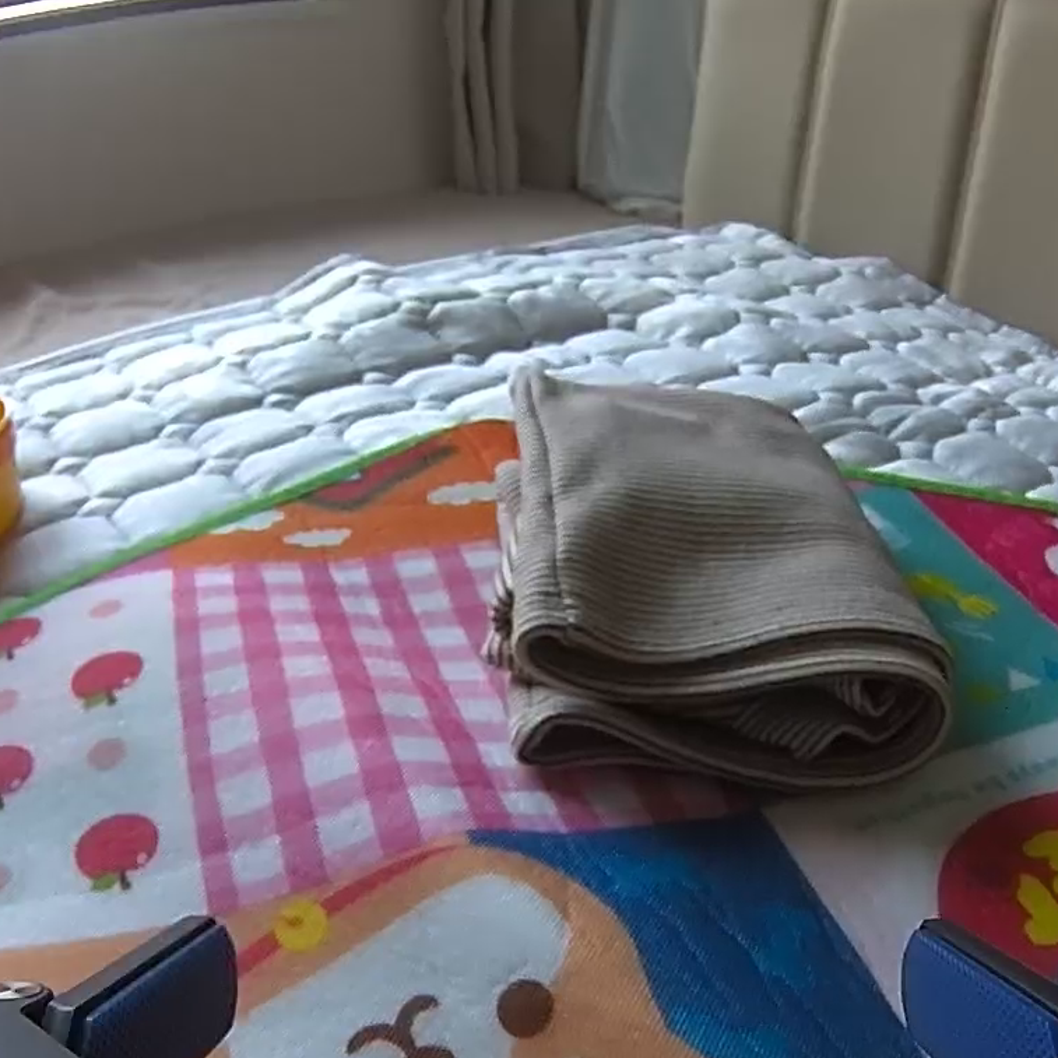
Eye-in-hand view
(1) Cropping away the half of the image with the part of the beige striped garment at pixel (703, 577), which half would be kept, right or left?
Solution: left
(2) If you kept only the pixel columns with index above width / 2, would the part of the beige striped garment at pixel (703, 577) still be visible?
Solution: yes
